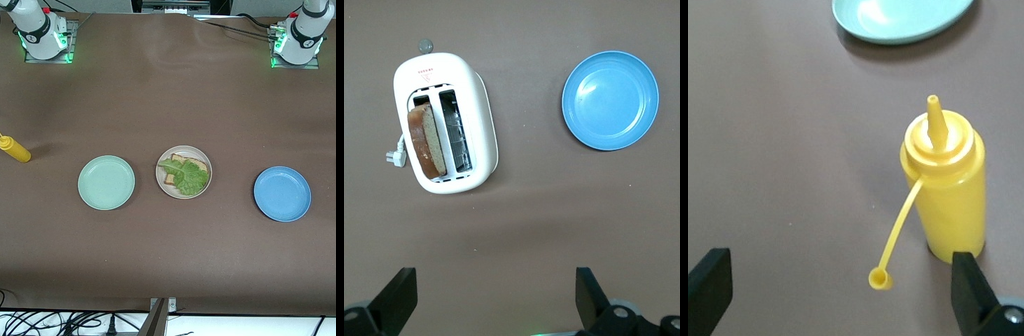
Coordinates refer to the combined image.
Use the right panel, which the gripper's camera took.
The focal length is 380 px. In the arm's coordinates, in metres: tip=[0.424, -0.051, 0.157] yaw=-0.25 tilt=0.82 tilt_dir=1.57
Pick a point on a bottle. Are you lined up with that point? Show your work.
Bottle: at (944, 190)
Going straight down, the gripper lands at: (910, 328)
Error right in the picture ≈ 0.045 m
Error up in the picture ≈ 0.042 m
Picture right, in the arm's axes = (cos(yaw), sin(yaw)) = (cos(-0.25), sin(-0.25)) = (0.969, -0.247)
Picture up, in the arm's axes = (-sin(yaw), cos(yaw)) = (0.247, 0.969)
Move = error right * picture right + error up * picture up = 0.045 * (0.969, -0.247) + 0.042 * (0.247, 0.969) = (0.054, 0.030) m
New position = tip + move = (0.424, -0.051) + (0.054, 0.030) = (0.478, -0.021) m
Length of the move = sqrt(0.054^2 + 0.030^2) = 0.062 m
Lined up (within 0.02 m)? 0.062 >= 0.02, so no
